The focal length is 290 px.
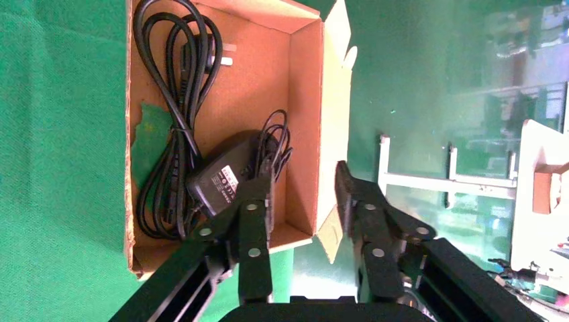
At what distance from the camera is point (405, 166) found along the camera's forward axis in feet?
5.363

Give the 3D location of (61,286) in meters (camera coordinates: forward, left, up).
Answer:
(0.228, 0.177, -0.096)

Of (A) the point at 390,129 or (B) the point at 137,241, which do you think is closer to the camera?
(B) the point at 137,241

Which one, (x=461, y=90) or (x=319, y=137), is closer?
(x=319, y=137)

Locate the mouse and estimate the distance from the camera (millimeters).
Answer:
(225,176), 272 millimeters

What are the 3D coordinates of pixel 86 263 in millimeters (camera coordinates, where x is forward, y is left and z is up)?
(237, 163, -81)

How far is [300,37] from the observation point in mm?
335

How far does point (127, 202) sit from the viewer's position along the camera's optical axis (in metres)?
0.221

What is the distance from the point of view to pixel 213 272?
9.9 cm

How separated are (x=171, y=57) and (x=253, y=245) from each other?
8.97 inches

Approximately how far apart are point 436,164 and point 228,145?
1850mm

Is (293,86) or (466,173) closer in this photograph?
(293,86)

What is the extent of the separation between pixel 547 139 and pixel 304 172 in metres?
1.608

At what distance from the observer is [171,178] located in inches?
10.53

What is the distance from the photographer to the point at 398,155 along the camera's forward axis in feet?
5.205

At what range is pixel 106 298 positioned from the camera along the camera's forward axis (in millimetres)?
246

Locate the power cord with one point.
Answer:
[181,139]

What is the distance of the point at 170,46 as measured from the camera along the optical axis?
26.0cm

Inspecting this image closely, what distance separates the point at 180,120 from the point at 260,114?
0.100m
